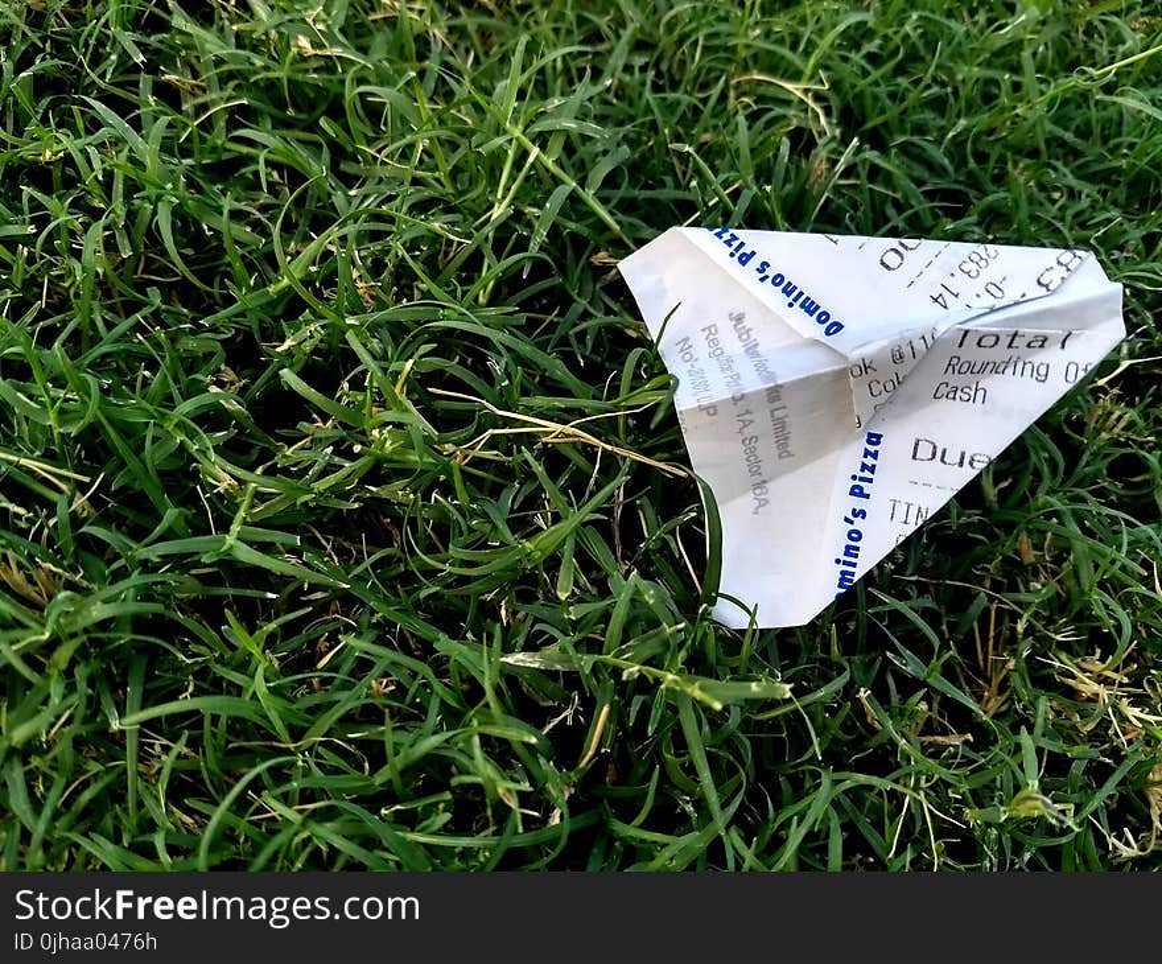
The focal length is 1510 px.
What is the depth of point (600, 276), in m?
0.235
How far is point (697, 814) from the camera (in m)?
0.199
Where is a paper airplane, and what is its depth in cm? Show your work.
Pixel: (853, 386)
Endpoints: (691, 453), (1111, 283)
Size in pixels = sqrt((1111 - 691)^2 + (453 - 283)^2) = 453 px
Actual size: about 6.5 cm
Distance = focal length * actual size / size in pixels = 1510 * 6.5 / 453 = 21.7 cm
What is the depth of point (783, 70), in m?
0.253
